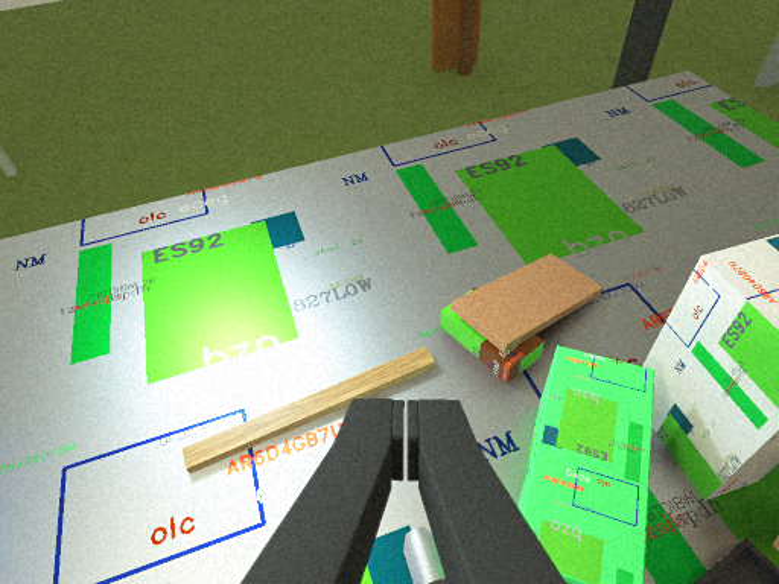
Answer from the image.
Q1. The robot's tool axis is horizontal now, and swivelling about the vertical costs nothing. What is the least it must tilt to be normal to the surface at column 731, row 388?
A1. roughly 0 degrees

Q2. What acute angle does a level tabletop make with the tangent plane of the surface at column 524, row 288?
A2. roughly 13 degrees

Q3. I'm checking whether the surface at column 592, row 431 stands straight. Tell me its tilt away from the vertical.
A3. roughly 90 degrees

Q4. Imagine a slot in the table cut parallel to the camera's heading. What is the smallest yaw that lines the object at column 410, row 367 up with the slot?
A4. roughly 69 degrees

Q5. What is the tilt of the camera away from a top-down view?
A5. roughly 42 degrees

